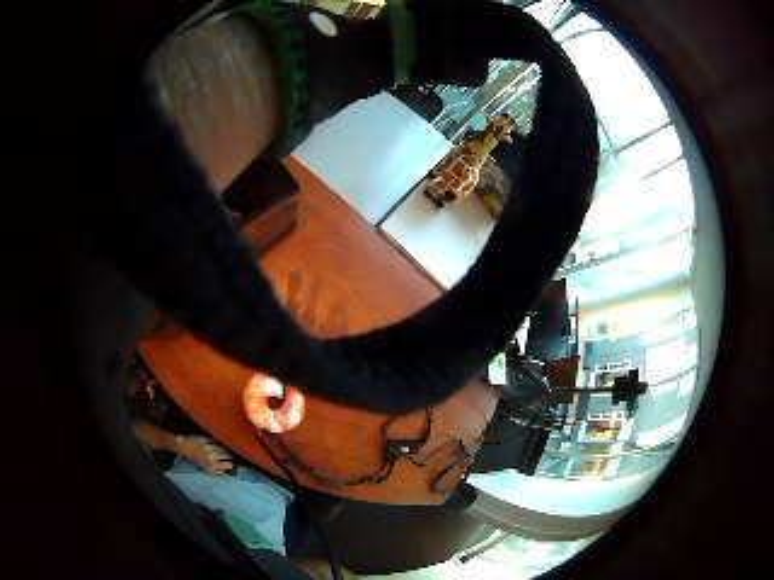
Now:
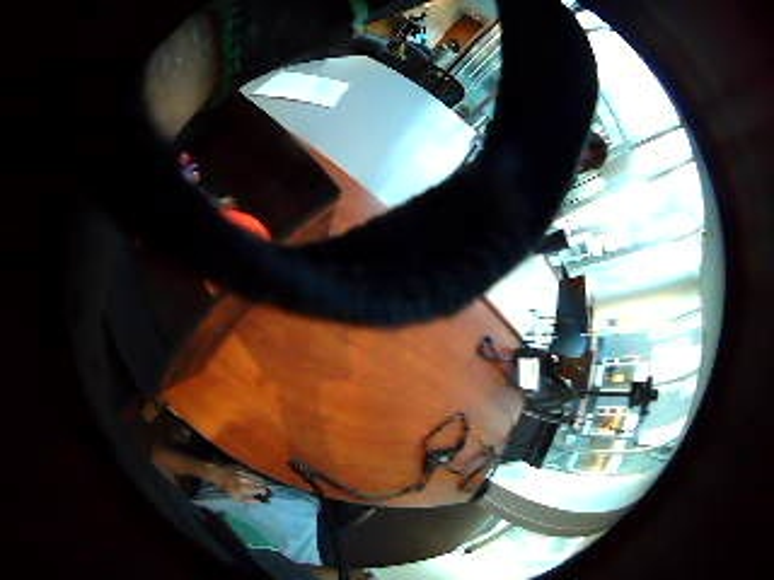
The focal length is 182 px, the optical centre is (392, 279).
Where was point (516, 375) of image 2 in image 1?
[487, 373]
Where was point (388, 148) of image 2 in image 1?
[362, 157]
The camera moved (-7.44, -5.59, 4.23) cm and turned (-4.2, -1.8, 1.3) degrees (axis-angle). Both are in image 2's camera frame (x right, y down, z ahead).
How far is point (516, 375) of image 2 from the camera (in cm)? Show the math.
In image 1: (487, 373)
Lens distortion: too large to triangulate
Depth ~ 48.6 cm
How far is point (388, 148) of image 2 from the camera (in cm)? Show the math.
In image 1: (362, 157)
Lens distortion: too large to triangulate
Depth ~ 43.2 cm
